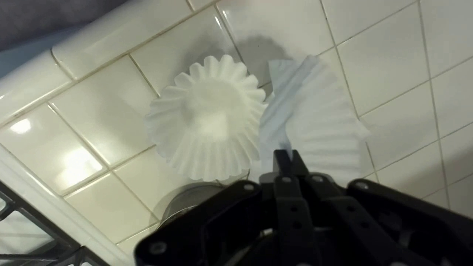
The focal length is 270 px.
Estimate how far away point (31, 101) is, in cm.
31.5
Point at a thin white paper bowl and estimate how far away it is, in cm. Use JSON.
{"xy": [202, 117], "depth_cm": 35.9}
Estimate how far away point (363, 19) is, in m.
0.34
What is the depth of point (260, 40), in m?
0.33
